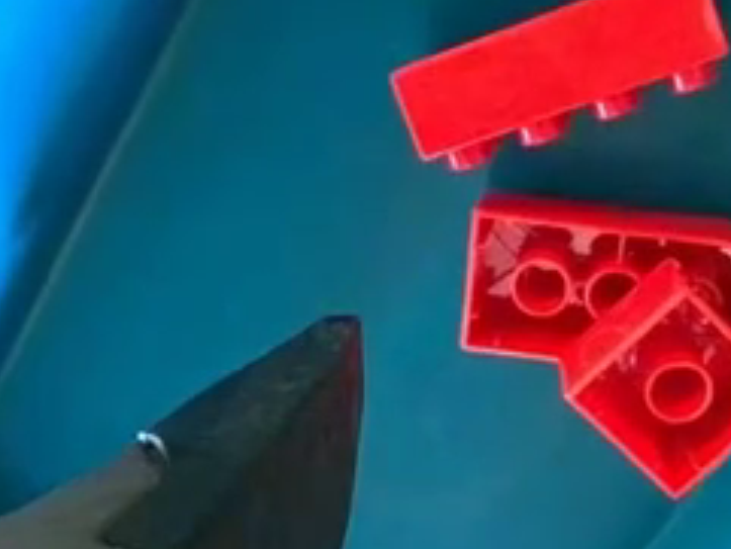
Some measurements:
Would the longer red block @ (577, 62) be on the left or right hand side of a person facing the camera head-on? Left.
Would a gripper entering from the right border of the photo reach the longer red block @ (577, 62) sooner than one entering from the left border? Yes.
